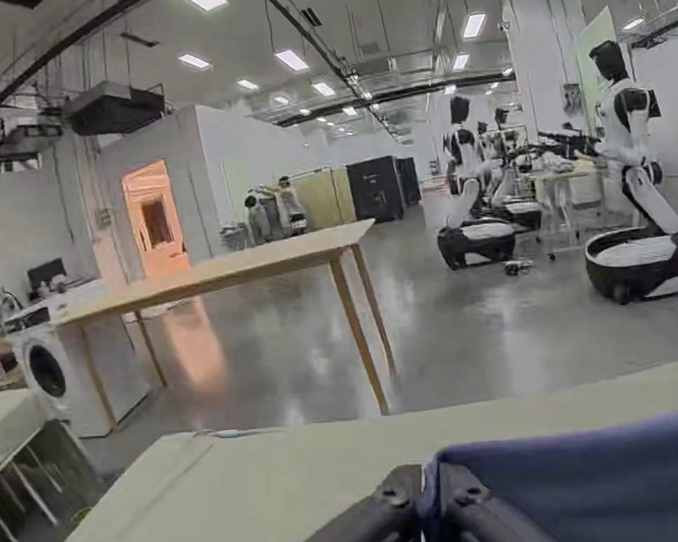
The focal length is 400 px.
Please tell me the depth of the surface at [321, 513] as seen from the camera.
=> 23.1 inches
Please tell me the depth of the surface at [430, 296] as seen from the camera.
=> 122.4 inches
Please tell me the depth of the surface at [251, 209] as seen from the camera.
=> 251.4 inches
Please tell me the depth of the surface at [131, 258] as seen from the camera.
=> 282.1 inches
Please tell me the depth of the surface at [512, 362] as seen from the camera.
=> 69.7 inches
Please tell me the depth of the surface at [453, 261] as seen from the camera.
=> 136.2 inches
